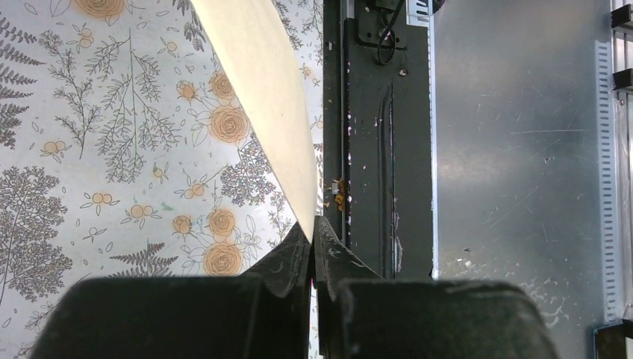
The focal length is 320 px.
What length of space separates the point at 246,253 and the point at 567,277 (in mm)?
506

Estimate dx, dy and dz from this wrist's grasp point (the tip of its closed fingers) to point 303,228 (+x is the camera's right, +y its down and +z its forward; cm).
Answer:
(-0.3, -0.3, -3.7)

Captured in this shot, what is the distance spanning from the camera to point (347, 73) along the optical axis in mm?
396

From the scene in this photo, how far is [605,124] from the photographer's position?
54.9cm

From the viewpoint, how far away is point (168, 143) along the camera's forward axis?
32.8cm

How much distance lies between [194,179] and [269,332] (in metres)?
0.315

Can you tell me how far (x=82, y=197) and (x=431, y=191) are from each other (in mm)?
395

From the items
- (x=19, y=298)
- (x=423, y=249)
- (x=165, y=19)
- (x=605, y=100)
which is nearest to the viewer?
(x=19, y=298)

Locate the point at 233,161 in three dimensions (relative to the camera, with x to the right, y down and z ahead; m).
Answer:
(-0.092, -0.024, 0.349)

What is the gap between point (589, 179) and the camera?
0.531m

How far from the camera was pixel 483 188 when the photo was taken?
0.455 metres

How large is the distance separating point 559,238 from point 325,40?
0.469 meters

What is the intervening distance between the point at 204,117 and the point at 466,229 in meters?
0.368

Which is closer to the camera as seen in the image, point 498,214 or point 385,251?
point 385,251

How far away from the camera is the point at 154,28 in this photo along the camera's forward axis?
0.328 metres

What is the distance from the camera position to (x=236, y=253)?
34.6 cm

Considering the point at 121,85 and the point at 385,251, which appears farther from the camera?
the point at 385,251

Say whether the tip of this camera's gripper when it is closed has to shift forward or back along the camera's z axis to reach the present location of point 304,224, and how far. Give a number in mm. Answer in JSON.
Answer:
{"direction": "back", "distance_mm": 33}

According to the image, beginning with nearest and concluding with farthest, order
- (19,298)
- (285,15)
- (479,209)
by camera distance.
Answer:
(19,298) < (285,15) < (479,209)

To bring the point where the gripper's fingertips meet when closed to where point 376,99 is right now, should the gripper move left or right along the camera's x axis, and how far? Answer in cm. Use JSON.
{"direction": "right", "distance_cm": 7.6}

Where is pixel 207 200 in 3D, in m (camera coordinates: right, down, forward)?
(-0.117, 0.019, 0.339)

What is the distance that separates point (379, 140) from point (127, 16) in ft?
1.001

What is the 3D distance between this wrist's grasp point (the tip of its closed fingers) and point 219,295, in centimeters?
11.7

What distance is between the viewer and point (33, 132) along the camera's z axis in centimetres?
29.2

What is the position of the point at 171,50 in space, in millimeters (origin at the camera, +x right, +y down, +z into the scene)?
(-153, -138, 332)

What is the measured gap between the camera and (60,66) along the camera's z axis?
300mm

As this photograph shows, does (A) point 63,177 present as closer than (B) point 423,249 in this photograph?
Yes
